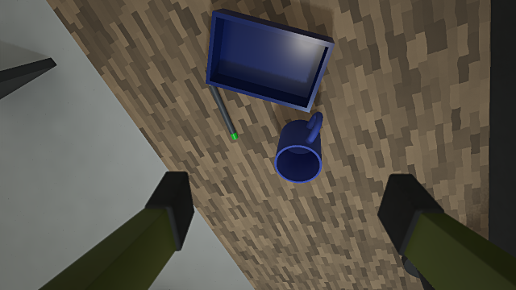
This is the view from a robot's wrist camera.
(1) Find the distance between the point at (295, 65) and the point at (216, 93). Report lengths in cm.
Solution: approx. 12.9 cm
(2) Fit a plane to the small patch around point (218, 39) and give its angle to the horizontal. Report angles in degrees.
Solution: approx. 89 degrees
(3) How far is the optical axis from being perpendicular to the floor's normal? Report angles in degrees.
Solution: approx. 56 degrees
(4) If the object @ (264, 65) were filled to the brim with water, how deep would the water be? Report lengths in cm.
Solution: approx. 3.7 cm
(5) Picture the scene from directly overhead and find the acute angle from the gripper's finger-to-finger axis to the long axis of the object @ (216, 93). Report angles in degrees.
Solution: approx. 71 degrees
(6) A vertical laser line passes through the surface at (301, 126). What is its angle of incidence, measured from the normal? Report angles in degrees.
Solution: approx. 90 degrees
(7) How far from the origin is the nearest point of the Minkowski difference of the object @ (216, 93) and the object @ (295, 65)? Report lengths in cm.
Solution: approx. 0.7 cm
